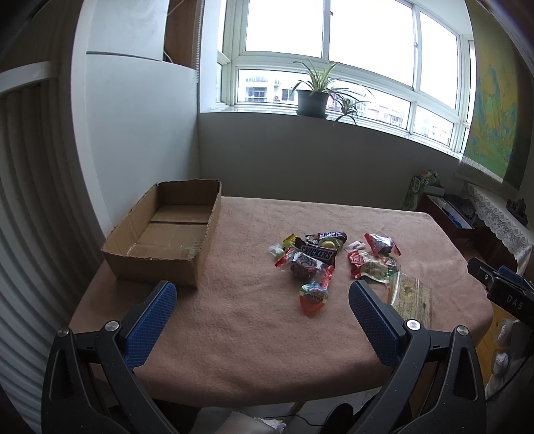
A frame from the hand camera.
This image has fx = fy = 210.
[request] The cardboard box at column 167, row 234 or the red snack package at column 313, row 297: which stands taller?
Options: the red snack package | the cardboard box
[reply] the cardboard box
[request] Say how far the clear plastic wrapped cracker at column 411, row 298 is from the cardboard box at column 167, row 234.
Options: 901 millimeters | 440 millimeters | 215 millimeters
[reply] 440 millimeters
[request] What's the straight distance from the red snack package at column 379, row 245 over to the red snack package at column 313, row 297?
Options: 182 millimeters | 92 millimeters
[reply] 182 millimeters
